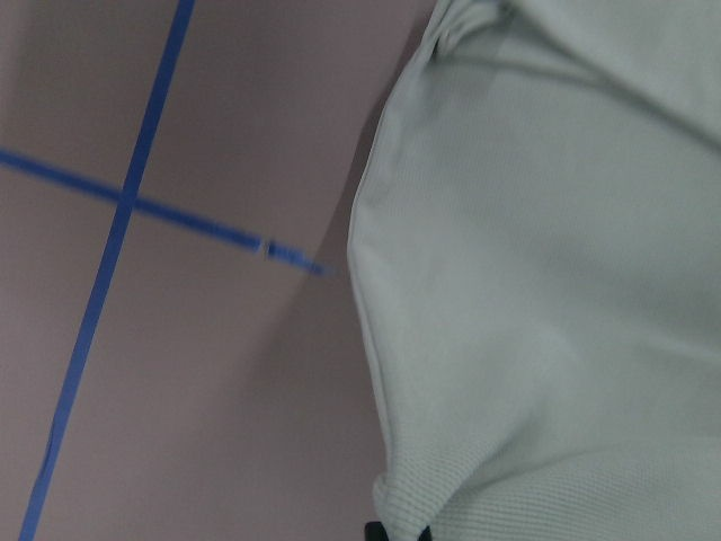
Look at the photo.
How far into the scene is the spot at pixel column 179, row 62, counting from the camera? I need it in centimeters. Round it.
~34 cm
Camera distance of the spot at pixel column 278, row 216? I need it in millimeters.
~352 mm
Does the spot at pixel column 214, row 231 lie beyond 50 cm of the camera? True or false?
false
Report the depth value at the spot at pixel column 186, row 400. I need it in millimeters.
~360 mm
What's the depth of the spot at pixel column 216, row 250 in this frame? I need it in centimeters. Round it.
~35 cm
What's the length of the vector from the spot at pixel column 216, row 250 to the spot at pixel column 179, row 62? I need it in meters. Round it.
~0.12 m
